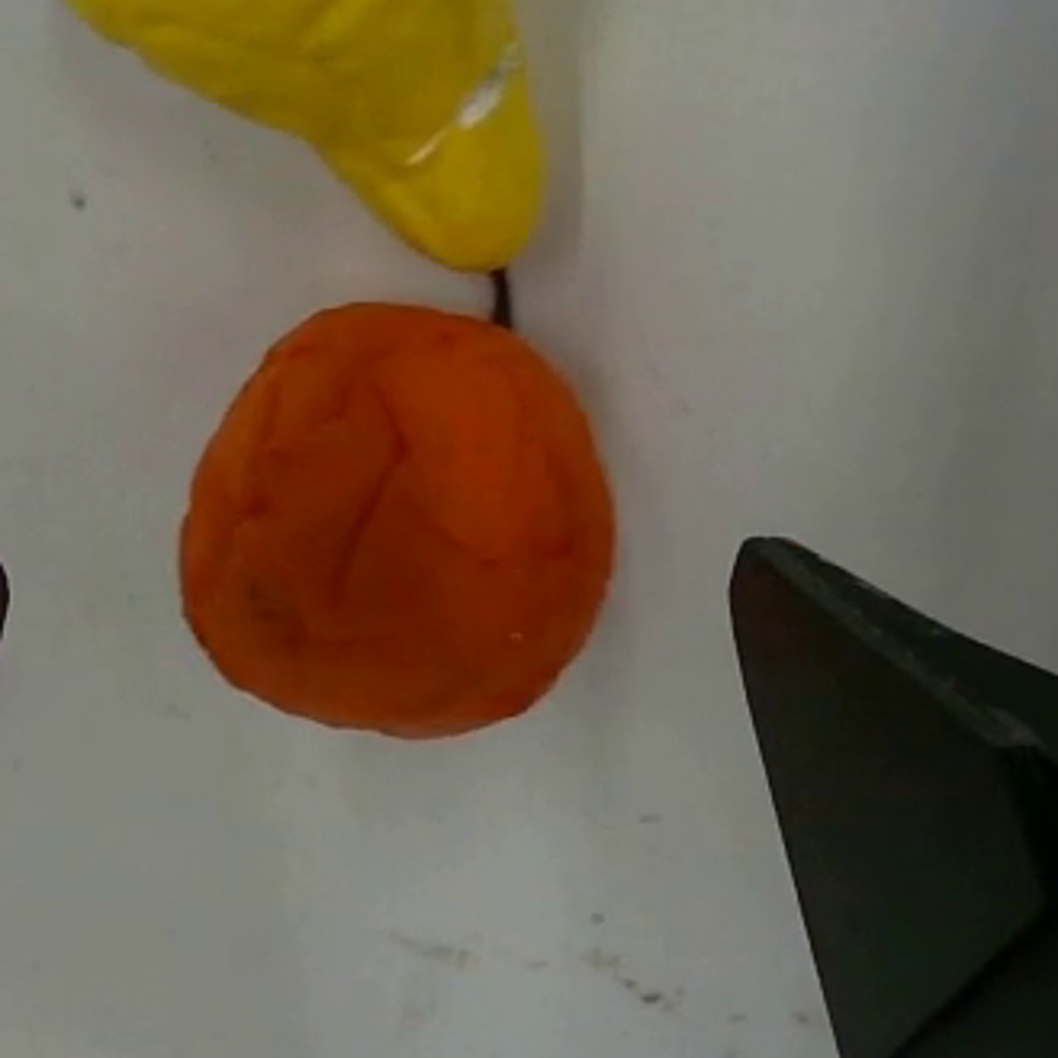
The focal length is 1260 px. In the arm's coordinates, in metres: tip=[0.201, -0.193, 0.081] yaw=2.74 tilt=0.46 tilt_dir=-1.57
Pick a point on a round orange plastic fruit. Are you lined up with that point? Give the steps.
Round orange plastic fruit: at (400, 532)
Going straight down, the gripper lands at: (391, 495)
Error right in the picture: about 0.002 m
Error up in the picture: about -0.005 m
Picture right, in the arm's axes = (cos(yaw), sin(yaw)) = (cos(2.74), sin(2.74)) = (-0.920, 0.391)
Picture up, in the arm's axes = (-sin(yaw), cos(yaw)) = (-0.391, -0.920)
Move = error right * picture right + error up * picture up = 0.002 * (-0.920, 0.391) + (-0.005) * (-0.391, -0.920) = (0.000, 0.005) m
Goal = tip + move = (0.201, -0.193) + (0.000, 0.005) = (0.201, -0.188) m
Distance to move = sqrt(0.000^2 + 0.005^2) = 0.005 m
Lined up (within 0.02 m)? 0.005 < 0.02, so yes
